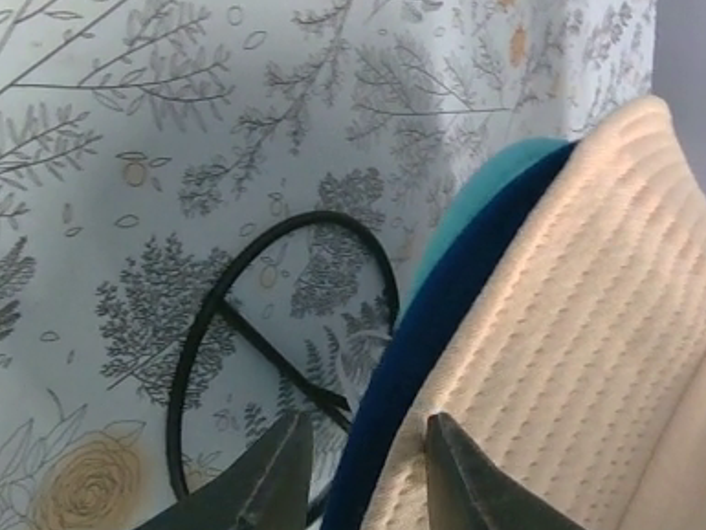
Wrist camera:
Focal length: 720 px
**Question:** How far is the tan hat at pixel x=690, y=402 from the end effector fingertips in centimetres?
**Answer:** around 8.3 cm

